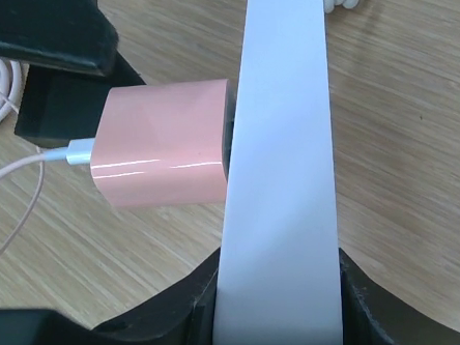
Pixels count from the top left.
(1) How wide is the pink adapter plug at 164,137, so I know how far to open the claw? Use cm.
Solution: 4.3
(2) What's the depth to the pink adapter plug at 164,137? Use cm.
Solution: 12.7
